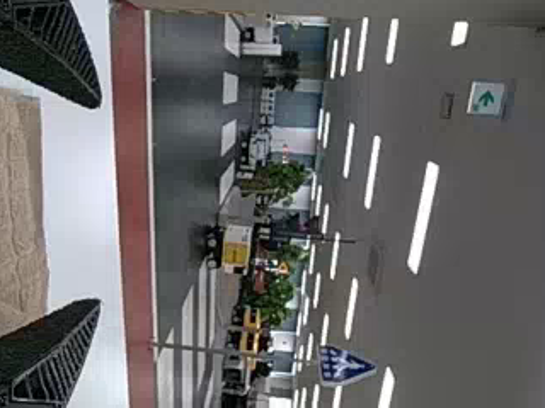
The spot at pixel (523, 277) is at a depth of 250.0 cm.
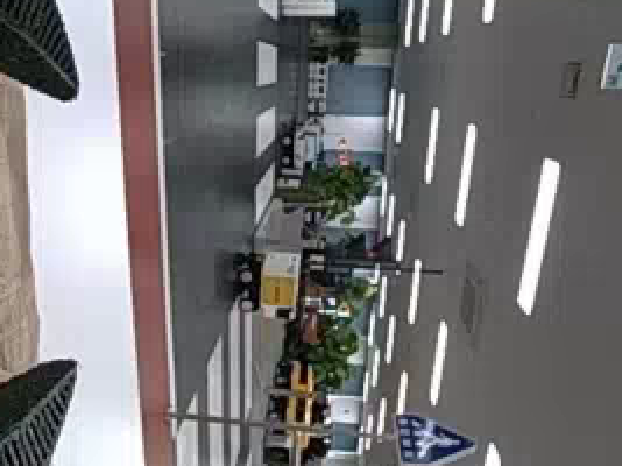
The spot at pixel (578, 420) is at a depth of 334.5 cm.
